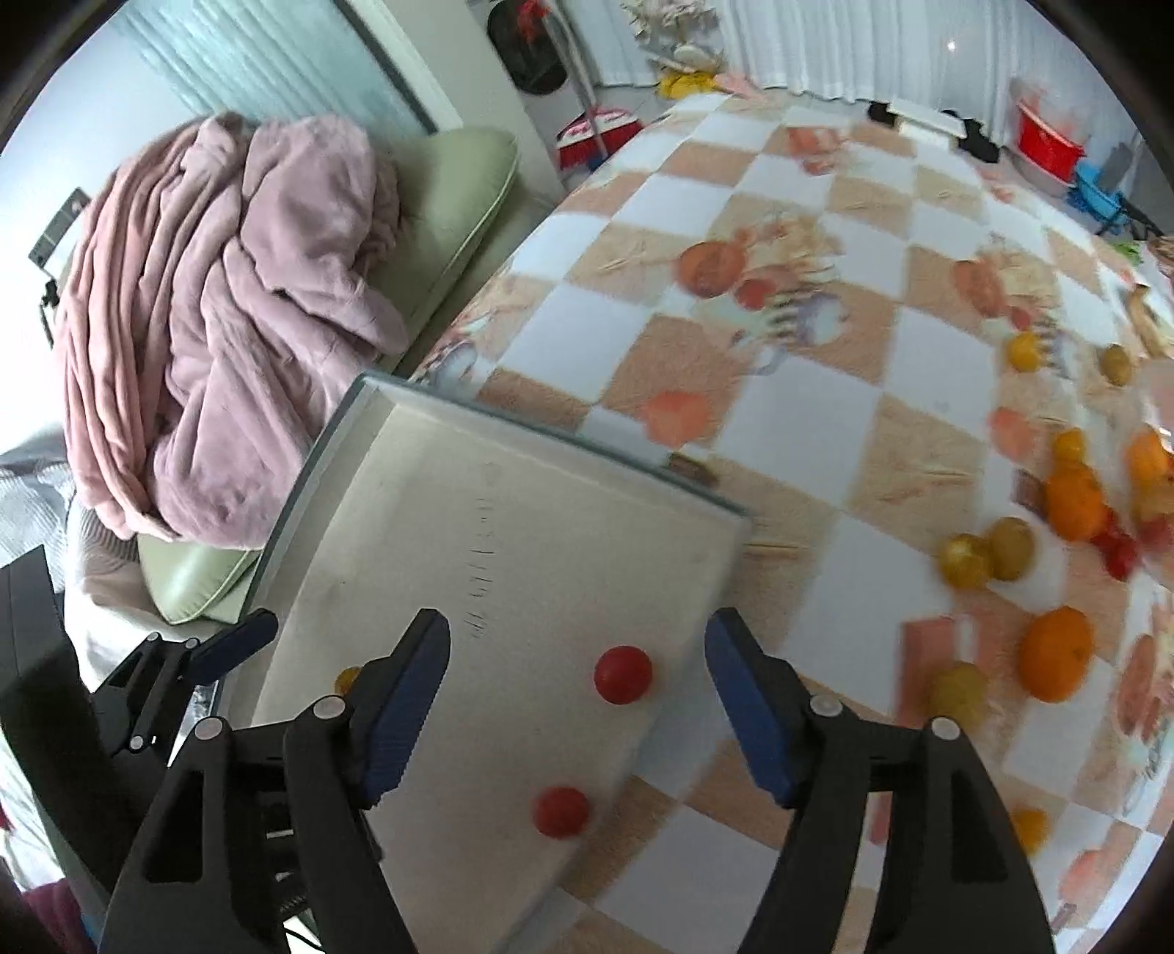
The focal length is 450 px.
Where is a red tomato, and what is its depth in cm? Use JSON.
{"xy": [625, 667], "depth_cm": 15.4}
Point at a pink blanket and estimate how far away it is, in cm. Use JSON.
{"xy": [218, 316], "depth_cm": 37.2}
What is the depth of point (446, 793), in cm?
16.6
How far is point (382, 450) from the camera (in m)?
0.242
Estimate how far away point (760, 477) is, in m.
0.179
